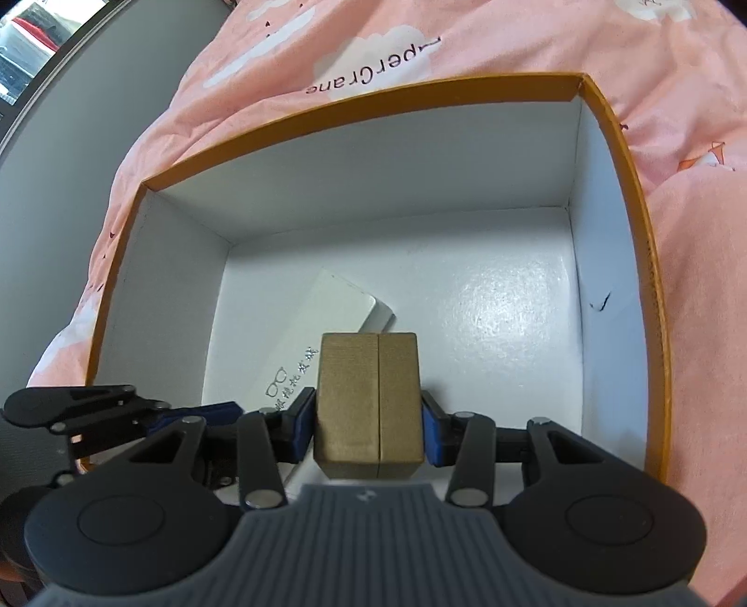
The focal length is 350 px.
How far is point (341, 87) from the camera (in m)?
0.328
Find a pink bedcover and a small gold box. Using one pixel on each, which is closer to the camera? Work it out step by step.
Pink bedcover: pixel (325, 51), depth ≈ 31.7 cm
Small gold box: pixel (369, 422), depth ≈ 11.7 cm
Compare the depths: 11.7 < 31.7
Closer to the camera: small gold box
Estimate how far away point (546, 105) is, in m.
0.126
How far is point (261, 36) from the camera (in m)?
0.470
